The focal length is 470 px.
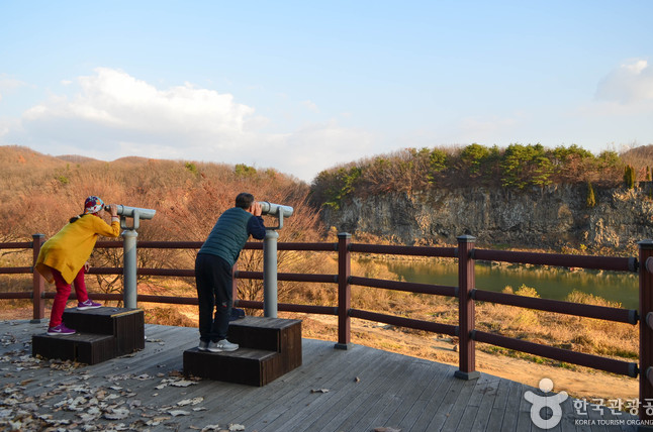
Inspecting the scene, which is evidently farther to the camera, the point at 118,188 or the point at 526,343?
the point at 118,188

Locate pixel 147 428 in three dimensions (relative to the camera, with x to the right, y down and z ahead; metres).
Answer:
(-1.26, 1.50, 3.37)

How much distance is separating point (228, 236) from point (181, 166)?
52.9 m

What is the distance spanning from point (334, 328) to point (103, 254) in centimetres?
660

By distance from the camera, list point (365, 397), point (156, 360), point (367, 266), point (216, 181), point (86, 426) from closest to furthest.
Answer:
point (86, 426) → point (365, 397) → point (156, 360) → point (216, 181) → point (367, 266)

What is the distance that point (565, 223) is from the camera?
1621 inches

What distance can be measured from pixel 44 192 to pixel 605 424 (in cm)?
2395

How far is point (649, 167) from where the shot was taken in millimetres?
41725

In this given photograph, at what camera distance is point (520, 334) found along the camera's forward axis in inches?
536

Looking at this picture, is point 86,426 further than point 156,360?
No

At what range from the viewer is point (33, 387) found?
4286 millimetres

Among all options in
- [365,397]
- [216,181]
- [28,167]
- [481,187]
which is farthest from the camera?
[28,167]

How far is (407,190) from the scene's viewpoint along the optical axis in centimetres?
4819

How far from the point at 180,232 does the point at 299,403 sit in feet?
34.7

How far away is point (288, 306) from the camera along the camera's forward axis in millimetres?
5900

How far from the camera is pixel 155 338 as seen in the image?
6.07 metres

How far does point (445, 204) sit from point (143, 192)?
3376 cm

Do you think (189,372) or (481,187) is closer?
(189,372)

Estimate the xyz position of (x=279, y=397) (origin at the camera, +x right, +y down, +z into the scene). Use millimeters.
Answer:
(-394, 1525, 3987)

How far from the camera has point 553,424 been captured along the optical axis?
3399 mm

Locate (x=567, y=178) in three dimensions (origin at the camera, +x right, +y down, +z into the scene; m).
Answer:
(21.87, -3.44, 42.12)

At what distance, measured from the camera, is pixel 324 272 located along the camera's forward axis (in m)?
15.9

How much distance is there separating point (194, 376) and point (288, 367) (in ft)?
2.90
